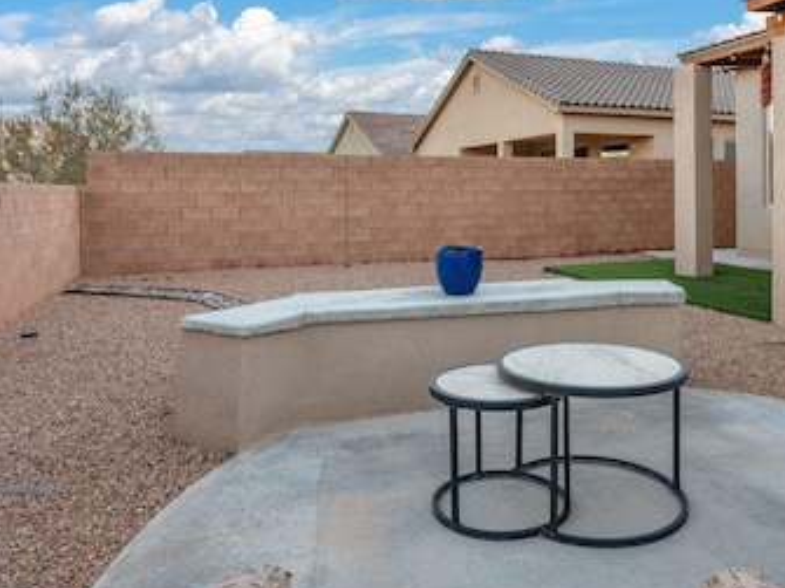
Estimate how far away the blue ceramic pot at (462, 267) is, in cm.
452.0
